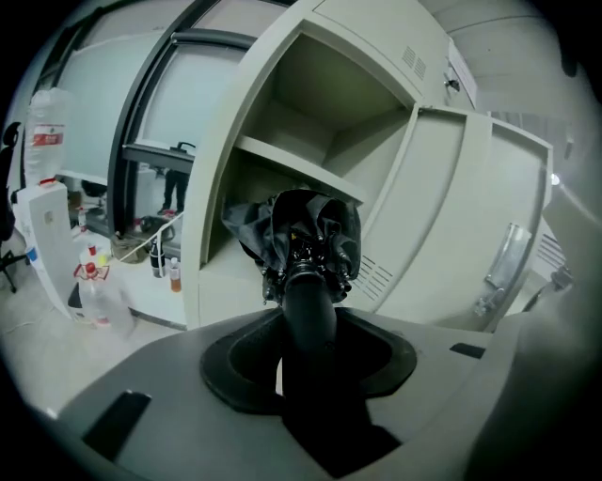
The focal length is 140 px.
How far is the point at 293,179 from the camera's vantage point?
54.7 centimetres

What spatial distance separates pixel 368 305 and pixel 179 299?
0.970m

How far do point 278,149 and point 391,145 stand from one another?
0.766 feet

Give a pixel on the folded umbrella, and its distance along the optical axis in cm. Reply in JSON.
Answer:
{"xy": [304, 235], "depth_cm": 12.1}

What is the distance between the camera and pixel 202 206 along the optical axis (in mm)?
154

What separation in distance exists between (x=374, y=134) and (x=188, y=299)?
1.793 ft

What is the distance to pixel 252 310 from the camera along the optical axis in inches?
9.75

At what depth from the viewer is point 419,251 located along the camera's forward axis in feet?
0.600

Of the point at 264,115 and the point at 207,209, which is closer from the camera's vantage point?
the point at 207,209

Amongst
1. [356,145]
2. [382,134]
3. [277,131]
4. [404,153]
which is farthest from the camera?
[277,131]

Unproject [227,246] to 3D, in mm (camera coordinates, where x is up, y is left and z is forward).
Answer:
(-15, 164, 286)

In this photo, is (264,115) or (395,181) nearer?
(395,181)

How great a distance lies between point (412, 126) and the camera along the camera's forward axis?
181 millimetres

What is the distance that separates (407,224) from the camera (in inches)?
7.85

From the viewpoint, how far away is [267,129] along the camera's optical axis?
1.441 ft

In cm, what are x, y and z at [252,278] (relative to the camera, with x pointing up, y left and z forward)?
(-6.6, 8.6, 23.0)

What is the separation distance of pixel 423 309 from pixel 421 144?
0.276m

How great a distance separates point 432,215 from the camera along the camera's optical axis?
17.1cm
